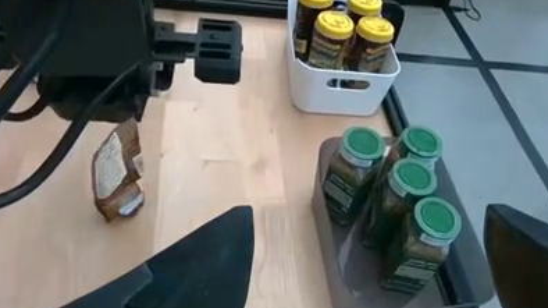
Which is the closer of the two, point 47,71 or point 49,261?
point 47,71

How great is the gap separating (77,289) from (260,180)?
0.213 meters

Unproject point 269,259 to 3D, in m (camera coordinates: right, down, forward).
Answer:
(-0.003, 0.109, 0.467)

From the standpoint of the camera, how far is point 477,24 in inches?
101.81

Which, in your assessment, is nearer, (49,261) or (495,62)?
(49,261)

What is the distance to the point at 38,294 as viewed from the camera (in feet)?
1.374

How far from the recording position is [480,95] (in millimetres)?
2129

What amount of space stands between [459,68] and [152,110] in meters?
2.047

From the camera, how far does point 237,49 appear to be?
33.5cm

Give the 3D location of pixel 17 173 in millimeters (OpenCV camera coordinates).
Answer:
(-265, 20, 498)

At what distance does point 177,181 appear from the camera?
1.690ft

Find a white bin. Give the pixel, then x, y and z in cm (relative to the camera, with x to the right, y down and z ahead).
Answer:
(342, 92), at (9.2, -8.1, 58.7)

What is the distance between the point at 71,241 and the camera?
45.6cm

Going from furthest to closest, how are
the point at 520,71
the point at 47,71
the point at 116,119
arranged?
the point at 520,71 → the point at 116,119 → the point at 47,71

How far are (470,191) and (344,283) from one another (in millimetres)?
1476

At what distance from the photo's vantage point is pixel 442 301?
17.76 inches

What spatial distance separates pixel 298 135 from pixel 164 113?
0.558ft

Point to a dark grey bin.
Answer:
(405, 303)

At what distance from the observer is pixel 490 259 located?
0.098 meters
